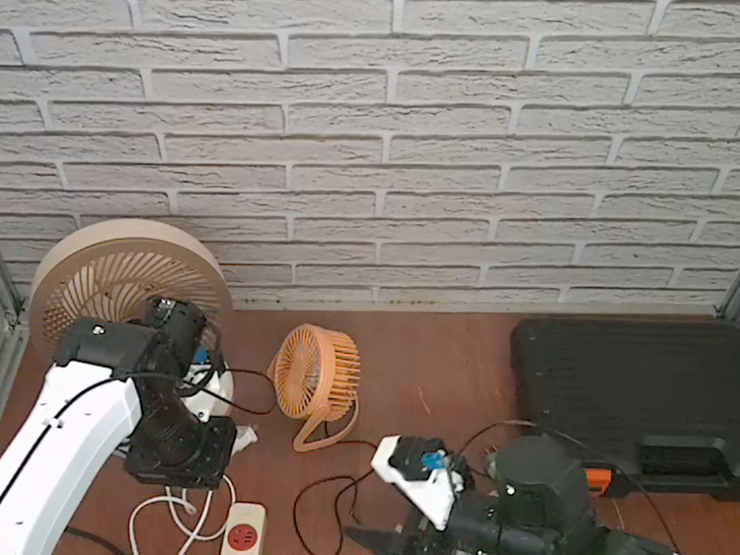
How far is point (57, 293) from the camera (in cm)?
84.4
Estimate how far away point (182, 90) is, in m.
0.972
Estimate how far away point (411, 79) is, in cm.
96.7
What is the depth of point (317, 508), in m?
1.000
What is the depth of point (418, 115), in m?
1.003
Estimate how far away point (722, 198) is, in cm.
110.6
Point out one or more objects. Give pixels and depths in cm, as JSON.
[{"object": "black plastic tool case", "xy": [688, 407], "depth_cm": 100.2}]
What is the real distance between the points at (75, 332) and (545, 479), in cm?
38.4
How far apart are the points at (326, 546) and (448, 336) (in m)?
0.409
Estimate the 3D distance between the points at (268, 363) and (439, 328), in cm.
29.1
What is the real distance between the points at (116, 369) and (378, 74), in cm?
59.3
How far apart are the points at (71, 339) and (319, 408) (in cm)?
45.5
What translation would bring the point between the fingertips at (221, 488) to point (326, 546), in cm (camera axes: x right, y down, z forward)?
11.2, 9.4, 14.6
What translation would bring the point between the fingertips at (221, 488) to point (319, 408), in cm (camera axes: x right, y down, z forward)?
10.2, -8.0, 17.5
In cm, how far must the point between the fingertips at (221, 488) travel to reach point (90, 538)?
24.6
